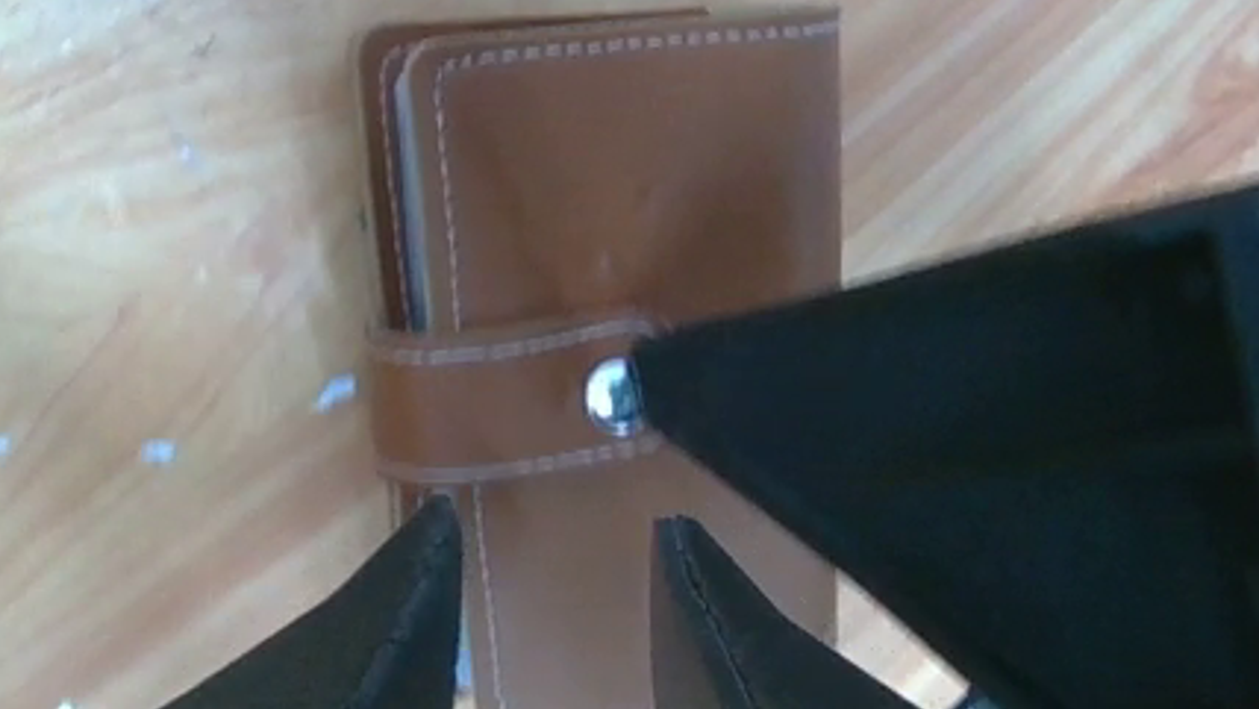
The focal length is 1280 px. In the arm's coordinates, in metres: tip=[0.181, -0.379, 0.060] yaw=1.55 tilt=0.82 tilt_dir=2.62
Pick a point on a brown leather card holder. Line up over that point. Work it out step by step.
Brown leather card holder: pixel (607, 148)
Going straight down, the gripper lands at: (472, 486)
Error right in the image ≈ 0.018 m
Error up in the image ≈ 0.045 m
Image right, in the arm's axes = (cos(yaw), sin(yaw)) = (cos(1.55), sin(1.55)) = (0.021, 1.000)
Image up, in the arm's axes = (-sin(yaw), cos(yaw)) = (-1.000, 0.021)
Move = error right * image right + error up * image up = 0.018 * (0.021, 1.000) + 0.045 * (-1.000, 0.021) = (-0.045, 0.019) m
New position = tip + move = (0.181, -0.379) + (-0.045, 0.019) = (0.136, -0.360) m
Length of the move = sqrt((-0.045)^2 + 0.019^2) = 0.049 m
Lined up already (within 0.02 m)? 0.049 >= 0.02, so no
